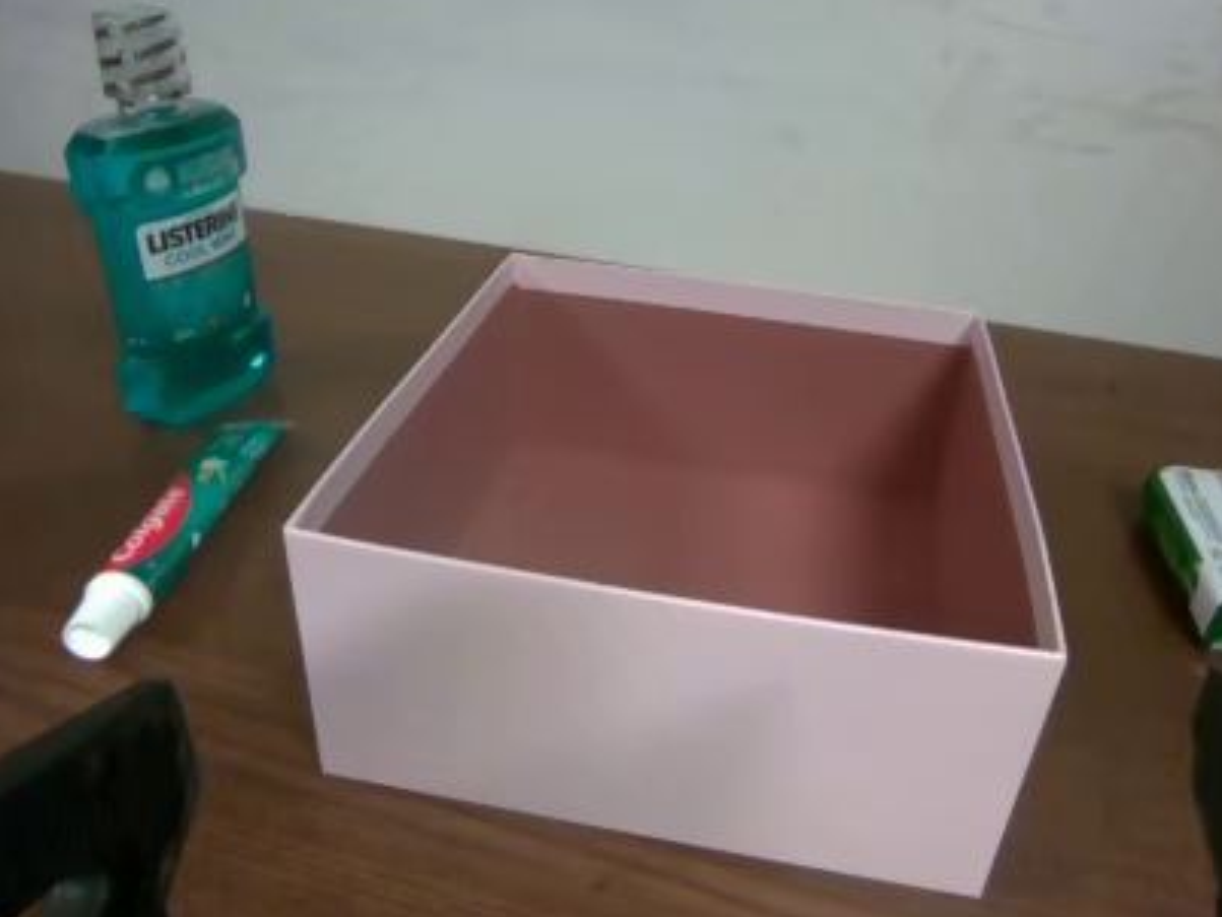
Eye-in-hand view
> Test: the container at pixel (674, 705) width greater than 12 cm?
Yes
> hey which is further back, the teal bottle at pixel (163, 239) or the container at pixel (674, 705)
The teal bottle
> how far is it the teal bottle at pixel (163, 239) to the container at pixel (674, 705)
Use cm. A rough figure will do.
Roughly 30 cm
